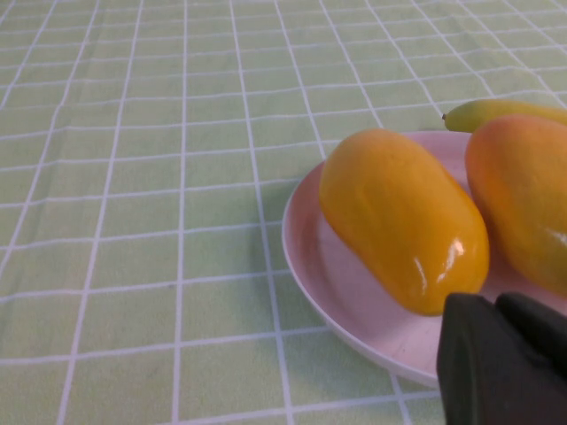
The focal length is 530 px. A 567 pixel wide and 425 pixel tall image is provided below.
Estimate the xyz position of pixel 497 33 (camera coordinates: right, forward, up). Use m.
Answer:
(0.202, 0.502, 0.174)

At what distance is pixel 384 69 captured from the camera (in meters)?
0.46

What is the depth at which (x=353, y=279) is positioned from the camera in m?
0.28

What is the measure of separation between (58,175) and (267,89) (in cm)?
17.7

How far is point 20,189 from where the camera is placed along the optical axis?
347mm

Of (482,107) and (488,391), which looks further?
(482,107)

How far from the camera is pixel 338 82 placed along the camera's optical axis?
44.2 centimetres

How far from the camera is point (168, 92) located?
438 millimetres

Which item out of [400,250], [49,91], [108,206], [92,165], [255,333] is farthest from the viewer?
[49,91]

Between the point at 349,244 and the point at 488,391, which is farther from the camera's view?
the point at 349,244

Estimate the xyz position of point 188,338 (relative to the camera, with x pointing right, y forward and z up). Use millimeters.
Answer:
(-44, 257, -57)

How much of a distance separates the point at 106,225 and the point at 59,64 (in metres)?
0.23

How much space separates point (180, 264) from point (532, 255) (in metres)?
0.18

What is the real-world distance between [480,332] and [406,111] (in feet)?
1.10

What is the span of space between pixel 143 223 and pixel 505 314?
0.25 metres

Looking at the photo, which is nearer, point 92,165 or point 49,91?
point 92,165

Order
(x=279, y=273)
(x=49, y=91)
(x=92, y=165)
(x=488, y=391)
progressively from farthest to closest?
(x=49, y=91) → (x=92, y=165) → (x=279, y=273) → (x=488, y=391)

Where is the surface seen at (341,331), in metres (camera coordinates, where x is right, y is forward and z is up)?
(0.027, 0.236, -0.049)

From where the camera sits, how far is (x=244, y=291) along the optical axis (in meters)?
0.28

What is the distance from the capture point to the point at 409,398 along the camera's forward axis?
0.23 meters

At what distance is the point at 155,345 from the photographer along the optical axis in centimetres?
25.5

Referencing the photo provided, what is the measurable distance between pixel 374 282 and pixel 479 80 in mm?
243

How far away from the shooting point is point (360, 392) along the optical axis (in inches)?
9.16
